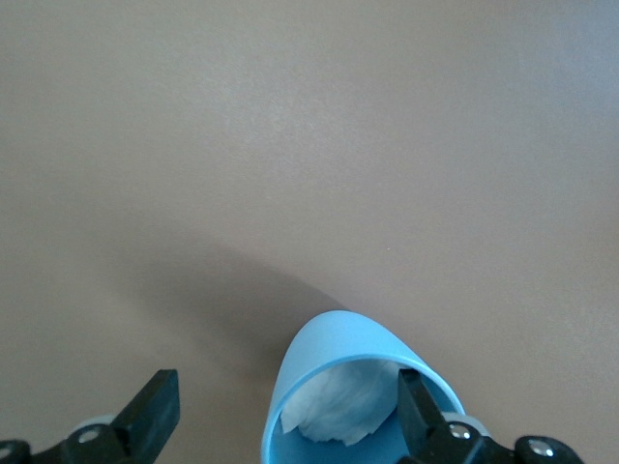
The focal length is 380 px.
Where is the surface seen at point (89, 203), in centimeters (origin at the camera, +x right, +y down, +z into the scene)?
(-13.8, -2.0, 23.1)

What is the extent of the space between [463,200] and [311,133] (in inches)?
4.18

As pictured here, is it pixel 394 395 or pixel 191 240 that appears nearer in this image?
pixel 394 395

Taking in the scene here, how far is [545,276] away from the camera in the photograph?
246 millimetres

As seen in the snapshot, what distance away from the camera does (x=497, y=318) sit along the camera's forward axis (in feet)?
0.809

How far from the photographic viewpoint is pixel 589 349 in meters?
0.251

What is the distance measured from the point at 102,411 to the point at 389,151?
0.818 ft

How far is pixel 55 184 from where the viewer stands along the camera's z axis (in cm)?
22.9

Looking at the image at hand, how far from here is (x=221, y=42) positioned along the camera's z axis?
8.96 inches

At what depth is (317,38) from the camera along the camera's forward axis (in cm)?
23.0

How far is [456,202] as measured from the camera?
24.0 cm

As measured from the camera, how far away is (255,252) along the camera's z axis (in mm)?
238

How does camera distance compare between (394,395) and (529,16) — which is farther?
(529,16)

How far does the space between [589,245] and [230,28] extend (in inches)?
10.59

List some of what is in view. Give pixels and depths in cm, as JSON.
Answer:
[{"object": "cup", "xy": [334, 359], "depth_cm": 14.8}]

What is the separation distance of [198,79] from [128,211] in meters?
0.092

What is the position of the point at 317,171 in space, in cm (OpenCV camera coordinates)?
(0.3, -4.1, 23.6)
